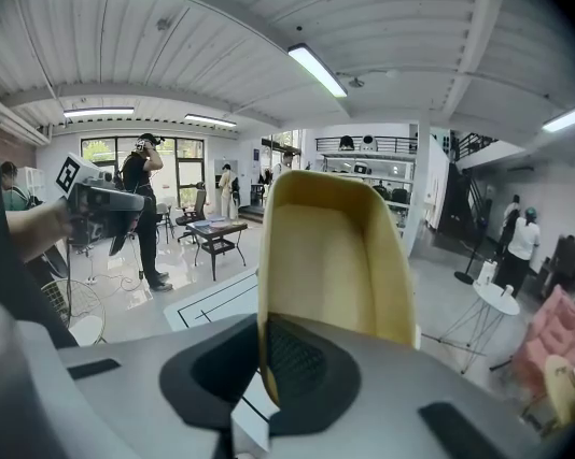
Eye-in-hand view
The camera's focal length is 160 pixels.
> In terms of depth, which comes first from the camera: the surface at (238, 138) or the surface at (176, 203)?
the surface at (176, 203)
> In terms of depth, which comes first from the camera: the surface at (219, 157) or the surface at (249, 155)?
the surface at (219, 157)
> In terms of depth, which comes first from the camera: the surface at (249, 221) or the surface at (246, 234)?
the surface at (246, 234)
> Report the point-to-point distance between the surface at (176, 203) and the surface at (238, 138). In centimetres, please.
around 292 cm
